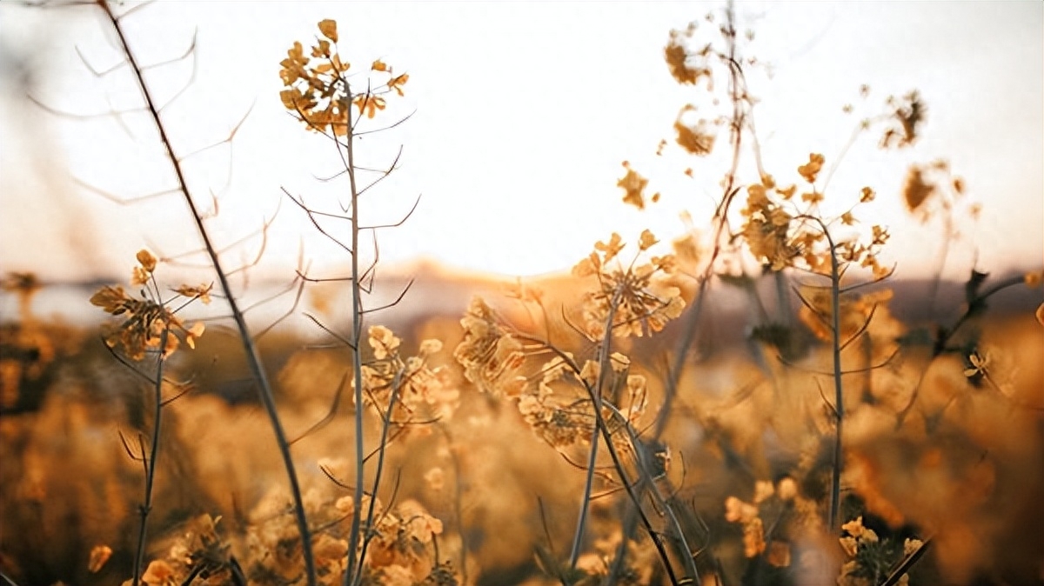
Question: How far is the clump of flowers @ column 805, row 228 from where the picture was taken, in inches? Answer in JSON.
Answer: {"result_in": 30.7}

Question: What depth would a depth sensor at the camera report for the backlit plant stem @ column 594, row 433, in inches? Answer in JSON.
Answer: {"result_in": 28.5}

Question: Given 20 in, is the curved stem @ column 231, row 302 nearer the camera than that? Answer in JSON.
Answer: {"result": false}

